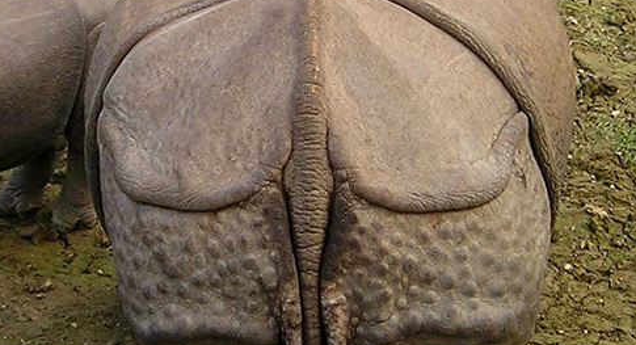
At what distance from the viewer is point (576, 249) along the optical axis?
6.08m

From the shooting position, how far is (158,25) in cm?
412

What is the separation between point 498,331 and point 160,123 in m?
0.93

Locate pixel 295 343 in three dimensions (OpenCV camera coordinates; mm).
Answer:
(-51, 383, 3624)

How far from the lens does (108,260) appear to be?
19.6ft

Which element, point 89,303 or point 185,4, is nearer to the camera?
point 185,4

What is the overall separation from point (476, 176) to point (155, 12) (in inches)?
40.4

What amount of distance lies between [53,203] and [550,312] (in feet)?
6.30

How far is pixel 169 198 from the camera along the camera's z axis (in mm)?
3659

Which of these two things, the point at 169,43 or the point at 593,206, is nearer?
the point at 169,43

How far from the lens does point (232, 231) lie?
11.8ft

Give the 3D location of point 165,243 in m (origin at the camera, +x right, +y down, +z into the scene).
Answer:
(-0.35, 0.16, 3.67)

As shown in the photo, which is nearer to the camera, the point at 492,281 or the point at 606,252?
the point at 492,281

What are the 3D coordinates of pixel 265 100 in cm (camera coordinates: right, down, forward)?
(-12, -17, 366)

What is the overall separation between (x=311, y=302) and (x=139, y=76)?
783mm

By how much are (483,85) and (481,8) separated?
31 centimetres

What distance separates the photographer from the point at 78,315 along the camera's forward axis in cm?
568

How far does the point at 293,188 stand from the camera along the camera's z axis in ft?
11.6

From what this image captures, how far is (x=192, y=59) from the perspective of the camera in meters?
3.89

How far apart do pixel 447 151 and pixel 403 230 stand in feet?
0.77

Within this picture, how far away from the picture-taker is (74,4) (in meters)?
5.55
